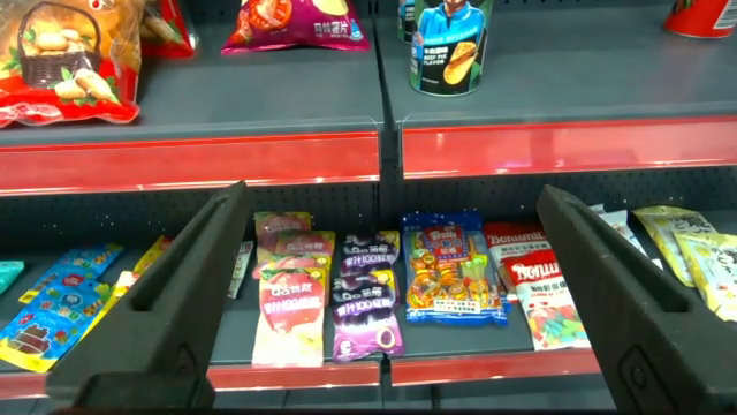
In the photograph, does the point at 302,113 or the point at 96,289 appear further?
the point at 96,289

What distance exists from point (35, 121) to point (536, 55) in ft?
1.56

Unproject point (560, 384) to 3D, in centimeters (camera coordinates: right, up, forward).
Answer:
(46.5, -41.0, 91.2)

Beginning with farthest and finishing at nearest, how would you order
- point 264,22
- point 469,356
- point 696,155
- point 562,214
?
point 469,356
point 264,22
point 696,155
point 562,214

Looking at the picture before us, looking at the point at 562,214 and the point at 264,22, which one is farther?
the point at 264,22

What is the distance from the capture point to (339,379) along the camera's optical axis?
0.59 meters

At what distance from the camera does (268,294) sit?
0.63 meters

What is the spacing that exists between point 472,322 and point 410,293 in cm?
10.9

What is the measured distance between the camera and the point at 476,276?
65.1 cm

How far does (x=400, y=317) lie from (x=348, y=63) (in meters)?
0.40

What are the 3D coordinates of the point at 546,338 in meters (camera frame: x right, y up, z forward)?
(0.280, -0.193, 0.591)

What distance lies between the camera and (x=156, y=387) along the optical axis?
62mm

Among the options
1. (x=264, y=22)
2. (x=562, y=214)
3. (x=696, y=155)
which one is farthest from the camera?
(x=264, y=22)

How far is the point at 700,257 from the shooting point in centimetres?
68.3

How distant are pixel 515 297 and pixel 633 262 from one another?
1.944ft

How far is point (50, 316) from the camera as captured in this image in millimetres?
658

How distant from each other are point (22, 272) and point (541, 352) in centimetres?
97.6

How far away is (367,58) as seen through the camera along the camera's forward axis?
0.41 meters

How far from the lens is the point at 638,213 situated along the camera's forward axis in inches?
30.47

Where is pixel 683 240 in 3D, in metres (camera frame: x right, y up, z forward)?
(0.598, -0.046, 0.712)

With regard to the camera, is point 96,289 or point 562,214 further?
point 96,289

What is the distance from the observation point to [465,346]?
1.941 feet

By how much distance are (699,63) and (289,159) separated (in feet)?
1.34
